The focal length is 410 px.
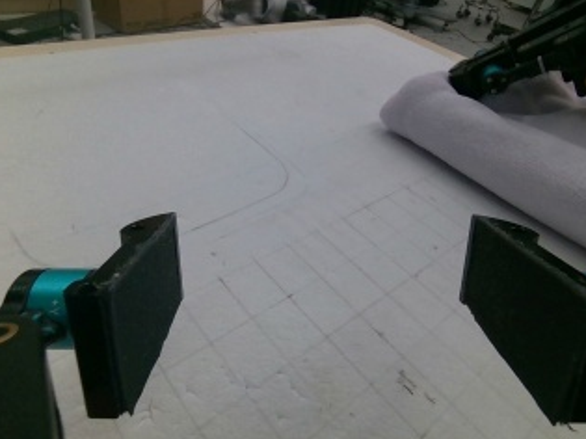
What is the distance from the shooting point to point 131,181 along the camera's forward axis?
0.697 feet

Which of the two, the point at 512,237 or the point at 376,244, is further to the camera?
the point at 376,244

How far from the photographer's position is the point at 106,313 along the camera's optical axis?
0.065 metres

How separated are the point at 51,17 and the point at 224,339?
2.345 metres

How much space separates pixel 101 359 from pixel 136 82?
0.277 meters

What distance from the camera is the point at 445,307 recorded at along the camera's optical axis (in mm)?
185

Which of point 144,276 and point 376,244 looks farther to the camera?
point 376,244

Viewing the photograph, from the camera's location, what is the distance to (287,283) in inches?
7.05

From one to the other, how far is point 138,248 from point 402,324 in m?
0.128

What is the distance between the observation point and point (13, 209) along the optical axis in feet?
0.603

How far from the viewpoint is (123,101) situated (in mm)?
274

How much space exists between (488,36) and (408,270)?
3.732 meters

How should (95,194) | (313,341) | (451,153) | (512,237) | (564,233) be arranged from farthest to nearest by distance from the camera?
(451,153) > (564,233) > (95,194) > (313,341) > (512,237)

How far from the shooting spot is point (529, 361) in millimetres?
78

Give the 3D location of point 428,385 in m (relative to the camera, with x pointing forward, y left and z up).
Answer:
(0.154, -0.051, -0.063)

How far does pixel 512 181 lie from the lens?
23.7cm

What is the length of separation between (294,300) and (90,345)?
0.114 metres

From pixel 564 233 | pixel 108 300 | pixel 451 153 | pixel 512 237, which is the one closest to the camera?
pixel 108 300

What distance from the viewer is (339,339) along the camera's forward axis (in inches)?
6.40

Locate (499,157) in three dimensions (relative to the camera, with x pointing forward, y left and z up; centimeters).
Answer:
(24.0, -12.1, 3.7)

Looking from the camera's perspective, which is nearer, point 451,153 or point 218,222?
point 218,222

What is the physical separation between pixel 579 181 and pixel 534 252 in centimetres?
17.6

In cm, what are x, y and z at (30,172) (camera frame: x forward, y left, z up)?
(20.5, 13.6, 2.5)
